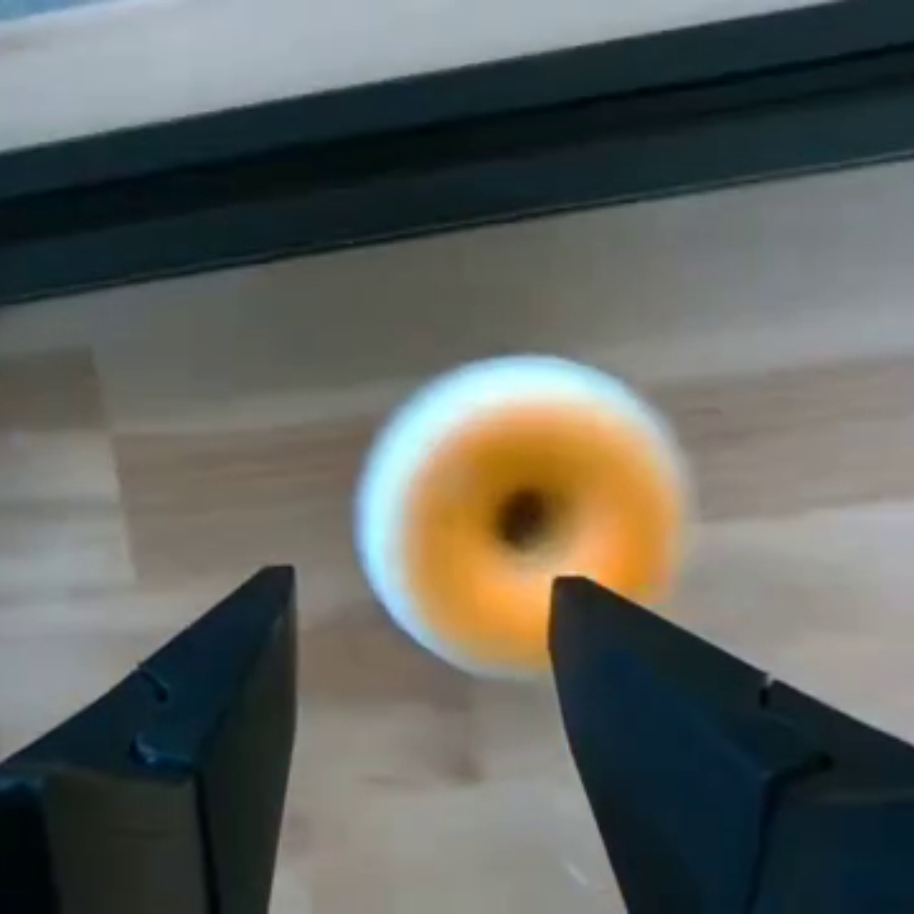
Prompt: If the arm slides the tiny orange donut near (524, 519) to the left in the image, does that move it away from or toward the black frame rail near (305, 204)?
Response: toward

Prompt: Listing them right to left as the camera sees them, which should I name first, the tiny orange donut near (524, 519) or the black frame rail near (305, 204)?
Response: the tiny orange donut

